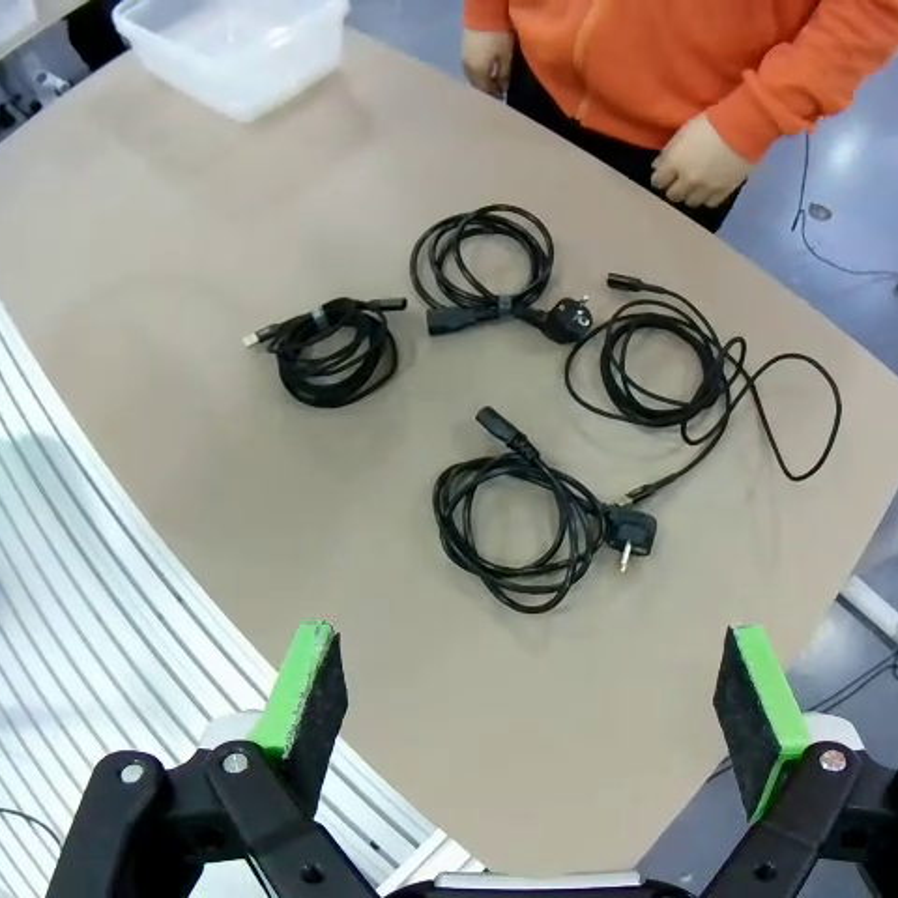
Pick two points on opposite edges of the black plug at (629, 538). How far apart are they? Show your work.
Real size: about 3.7 cm
Opposite edges: (607, 538), (653, 538)
Size in the image = 653 - 607 = 46 px
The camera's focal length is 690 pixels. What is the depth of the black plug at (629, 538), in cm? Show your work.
Depth = focal length * real size / size in the image = 690 * 3.7 / 46 = 55.5 cm
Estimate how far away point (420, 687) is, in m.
0.498
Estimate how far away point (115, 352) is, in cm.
60.1
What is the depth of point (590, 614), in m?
0.524
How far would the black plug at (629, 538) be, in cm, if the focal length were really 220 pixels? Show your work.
Depth = focal length * real size / size in the image = 220 * 3.7 / 46 = 17.7 cm
